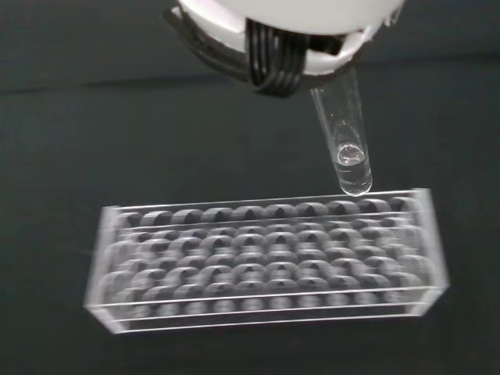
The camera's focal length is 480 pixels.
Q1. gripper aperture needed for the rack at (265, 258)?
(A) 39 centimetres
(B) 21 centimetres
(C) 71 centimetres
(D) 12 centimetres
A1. (D)

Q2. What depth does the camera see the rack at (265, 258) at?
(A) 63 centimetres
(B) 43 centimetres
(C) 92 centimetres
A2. (B)

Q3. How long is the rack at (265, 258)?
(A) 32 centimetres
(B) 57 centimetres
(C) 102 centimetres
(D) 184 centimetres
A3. (A)

